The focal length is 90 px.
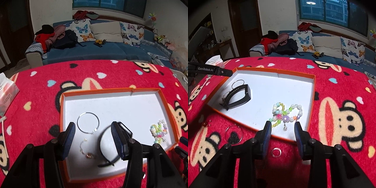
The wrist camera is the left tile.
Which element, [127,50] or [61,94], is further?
[127,50]

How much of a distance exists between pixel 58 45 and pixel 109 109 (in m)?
1.20

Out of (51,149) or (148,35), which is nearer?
(51,149)

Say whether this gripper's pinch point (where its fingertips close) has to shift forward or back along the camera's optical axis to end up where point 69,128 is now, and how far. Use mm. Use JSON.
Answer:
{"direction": "back", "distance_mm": 29}

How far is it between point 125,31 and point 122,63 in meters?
1.50

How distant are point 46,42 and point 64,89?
1.08 metres

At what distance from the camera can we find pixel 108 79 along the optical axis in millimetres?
280

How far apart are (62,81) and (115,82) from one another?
0.17 m

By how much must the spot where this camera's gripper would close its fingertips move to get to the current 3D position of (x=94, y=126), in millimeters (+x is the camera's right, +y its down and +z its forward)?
(2, 27, 59)

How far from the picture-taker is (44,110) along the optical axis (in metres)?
0.20

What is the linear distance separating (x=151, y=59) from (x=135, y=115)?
1487 millimetres

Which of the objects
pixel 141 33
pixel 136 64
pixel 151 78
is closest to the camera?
pixel 151 78

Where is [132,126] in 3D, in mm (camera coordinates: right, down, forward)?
(95, 78, 192)

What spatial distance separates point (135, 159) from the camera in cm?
4.9

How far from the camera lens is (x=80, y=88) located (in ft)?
0.83

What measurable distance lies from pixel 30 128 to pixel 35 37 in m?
1.51

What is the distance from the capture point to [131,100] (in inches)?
9.26

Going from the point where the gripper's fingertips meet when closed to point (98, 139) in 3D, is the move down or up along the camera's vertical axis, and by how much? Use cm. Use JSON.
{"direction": "down", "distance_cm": 5.2}

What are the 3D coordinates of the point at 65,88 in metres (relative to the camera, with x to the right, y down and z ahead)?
(-0.083, -0.018, 0.250)

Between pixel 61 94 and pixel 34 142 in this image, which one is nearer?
pixel 34 142

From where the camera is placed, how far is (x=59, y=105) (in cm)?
21.6

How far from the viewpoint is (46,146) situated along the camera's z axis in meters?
0.06

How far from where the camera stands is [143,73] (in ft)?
1.05

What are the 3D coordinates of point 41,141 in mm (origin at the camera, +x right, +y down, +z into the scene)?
(-122, 107, 157)

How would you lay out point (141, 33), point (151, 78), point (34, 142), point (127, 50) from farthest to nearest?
point (141, 33) > point (127, 50) > point (151, 78) > point (34, 142)

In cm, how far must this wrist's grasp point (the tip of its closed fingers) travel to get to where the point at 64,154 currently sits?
6.9

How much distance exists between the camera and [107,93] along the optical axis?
0.732 ft
